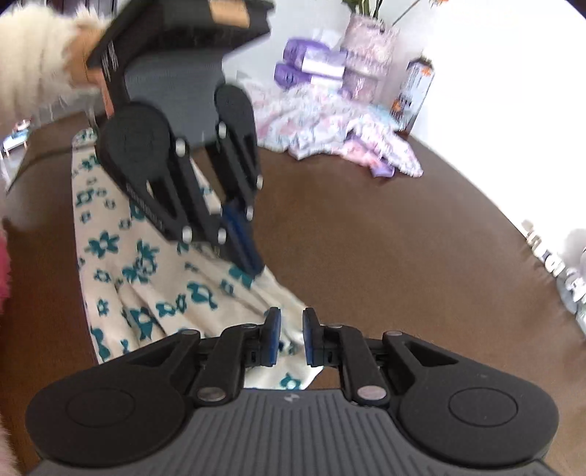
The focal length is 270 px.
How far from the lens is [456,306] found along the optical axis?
25.1cm

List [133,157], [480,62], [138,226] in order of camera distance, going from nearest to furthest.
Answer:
[133,157] → [138,226] → [480,62]

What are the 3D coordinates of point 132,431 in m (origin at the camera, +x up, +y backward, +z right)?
(-0.035, -0.037, -0.031)

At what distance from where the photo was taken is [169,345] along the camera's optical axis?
0.077 meters

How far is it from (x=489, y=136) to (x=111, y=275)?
64.3 cm

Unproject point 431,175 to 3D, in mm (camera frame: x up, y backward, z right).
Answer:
(133, -441, 251)

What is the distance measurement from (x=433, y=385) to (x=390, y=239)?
0.261 metres

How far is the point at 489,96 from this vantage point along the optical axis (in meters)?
0.379

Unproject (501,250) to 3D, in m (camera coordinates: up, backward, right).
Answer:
(-0.003, -0.344, 0.330)

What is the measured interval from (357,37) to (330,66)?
119 mm

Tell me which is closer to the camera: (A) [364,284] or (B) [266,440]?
(B) [266,440]

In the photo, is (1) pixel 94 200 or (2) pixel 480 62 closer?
(1) pixel 94 200

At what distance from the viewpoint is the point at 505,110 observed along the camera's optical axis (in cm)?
36.4

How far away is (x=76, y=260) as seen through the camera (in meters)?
0.195

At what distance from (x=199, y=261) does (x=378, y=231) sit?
199mm

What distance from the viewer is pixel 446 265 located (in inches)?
11.42

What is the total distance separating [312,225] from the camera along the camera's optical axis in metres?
0.285

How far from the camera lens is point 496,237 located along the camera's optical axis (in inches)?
14.34

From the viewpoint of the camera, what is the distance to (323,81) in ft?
1.651

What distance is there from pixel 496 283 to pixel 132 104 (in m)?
0.417

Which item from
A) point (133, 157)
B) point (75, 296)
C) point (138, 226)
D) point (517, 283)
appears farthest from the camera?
point (517, 283)

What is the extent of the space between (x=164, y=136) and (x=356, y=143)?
334mm

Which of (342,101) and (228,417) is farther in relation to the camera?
(342,101)
